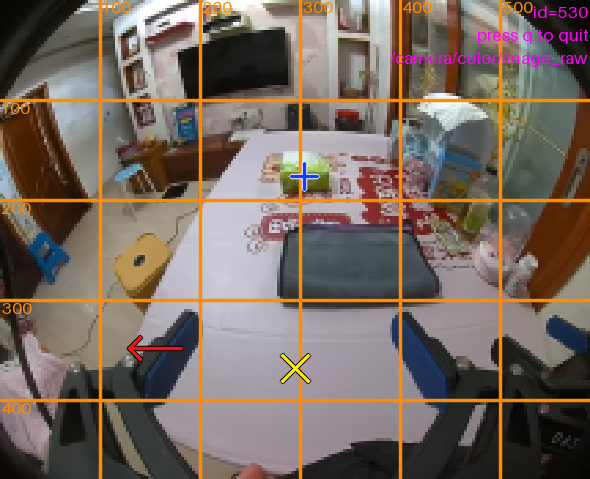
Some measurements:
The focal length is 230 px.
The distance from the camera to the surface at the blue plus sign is 22.8 inches.
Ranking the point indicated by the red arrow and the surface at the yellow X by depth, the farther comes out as the point indicated by the red arrow.
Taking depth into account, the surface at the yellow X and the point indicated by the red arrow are 50.9 inches apart.
